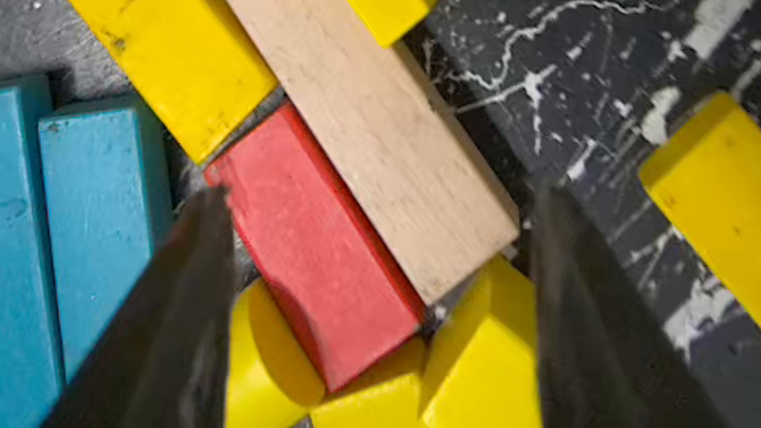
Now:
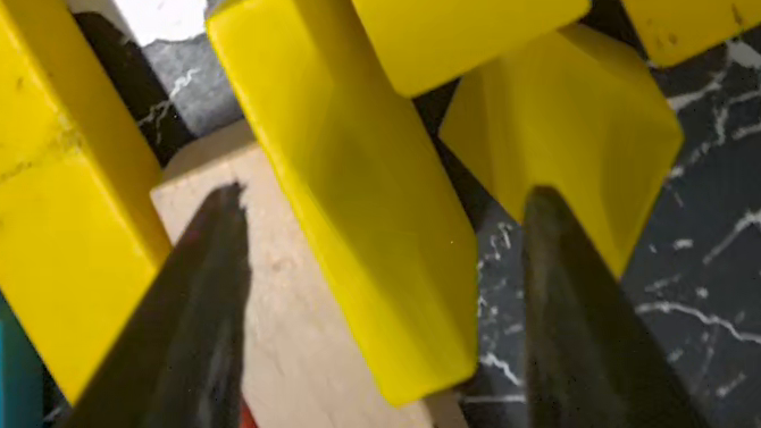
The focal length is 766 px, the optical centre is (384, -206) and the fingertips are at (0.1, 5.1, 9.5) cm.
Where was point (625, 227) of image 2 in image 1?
out of view
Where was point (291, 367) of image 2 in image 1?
[328, 81]
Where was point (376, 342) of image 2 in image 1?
out of view
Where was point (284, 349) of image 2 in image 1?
[321, 72]
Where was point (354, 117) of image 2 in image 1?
out of view
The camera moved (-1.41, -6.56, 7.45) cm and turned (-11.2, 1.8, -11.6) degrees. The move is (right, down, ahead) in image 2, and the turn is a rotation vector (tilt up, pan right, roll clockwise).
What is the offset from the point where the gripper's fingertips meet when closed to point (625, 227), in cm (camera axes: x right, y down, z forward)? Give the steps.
Match in image 1: out of view, so can't triangulate
Estimated depth: about 11.3 cm
Right of the camera: about 3.6 cm
Down from the camera: about 6.0 cm
From the fingertips = (right, down, depth) - fingertips = (3.6, 6.0, 11.3) - (0.1, 5.1, 9.5) = (3.5, 0.9, 1.8) cm
If I closed now, would that point be between the fingertips? maybe
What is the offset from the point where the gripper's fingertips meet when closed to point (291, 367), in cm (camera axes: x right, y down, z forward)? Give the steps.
Match in image 1: (328, 81)
Lens distortion: small
Corrected for the turn = (328, 81) rotated by (11.2, -1.8, 11.6) degrees = (268, -97)
Disparity in y = -97 - 367 = -464 px
Pixels from centre = -97 - (-206) = 109 px
Depth = (focal length * move down - pixels from centre * move ahead) / disparity = (766 * (-6.56) - 109 * 7.45) / (-464) = (-5024.96 - 812.05) / (-464) = -5837.01 / (-464) = 12.6 cm
Right of the camera: about -1.5 cm
Down from the camera: about 8.8 cm
From the fingertips = (right, down, depth) - fingertips = (-1.5, 8.8, 12.6) - (0.1, 5.1, 9.5) = (-1.6, 3.7, 3.1) cm
If I closed now, would that point be between the fingertips? no
